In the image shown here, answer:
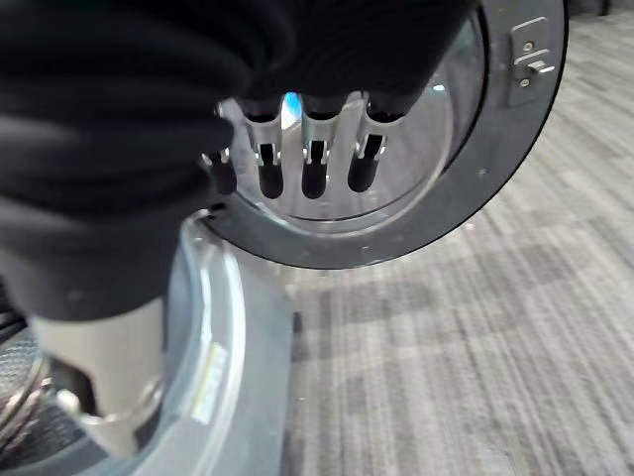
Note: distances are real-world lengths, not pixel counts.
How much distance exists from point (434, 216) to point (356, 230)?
0.089m

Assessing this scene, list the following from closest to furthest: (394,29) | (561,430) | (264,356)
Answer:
(394,29)
(561,430)
(264,356)

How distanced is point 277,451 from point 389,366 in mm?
213

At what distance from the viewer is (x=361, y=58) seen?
7.1 centimetres

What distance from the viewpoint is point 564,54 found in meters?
0.252

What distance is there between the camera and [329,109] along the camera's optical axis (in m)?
0.138

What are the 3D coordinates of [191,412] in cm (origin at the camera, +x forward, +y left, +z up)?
(33.4, 12.8, -16.9)

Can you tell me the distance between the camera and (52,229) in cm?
5.3

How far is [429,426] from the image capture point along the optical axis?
418 mm

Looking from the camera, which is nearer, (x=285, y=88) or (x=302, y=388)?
(x=285, y=88)

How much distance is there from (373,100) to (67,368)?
0.378 feet

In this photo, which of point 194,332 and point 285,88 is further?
point 194,332

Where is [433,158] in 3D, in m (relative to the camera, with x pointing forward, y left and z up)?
(0.307, -0.122, 0.097)

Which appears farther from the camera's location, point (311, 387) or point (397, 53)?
point (311, 387)

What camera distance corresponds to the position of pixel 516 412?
0.393 metres

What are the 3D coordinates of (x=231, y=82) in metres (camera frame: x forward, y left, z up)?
(0.061, 0.016, 0.034)

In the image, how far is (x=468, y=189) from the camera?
0.326 meters

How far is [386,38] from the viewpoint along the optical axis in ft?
0.221

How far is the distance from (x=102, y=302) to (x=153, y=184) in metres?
0.026

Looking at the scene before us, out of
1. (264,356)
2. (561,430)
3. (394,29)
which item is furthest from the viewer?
(264,356)

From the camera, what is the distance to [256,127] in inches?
6.00

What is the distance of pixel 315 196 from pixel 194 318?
0.836 feet

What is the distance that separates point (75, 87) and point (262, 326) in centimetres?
48.5
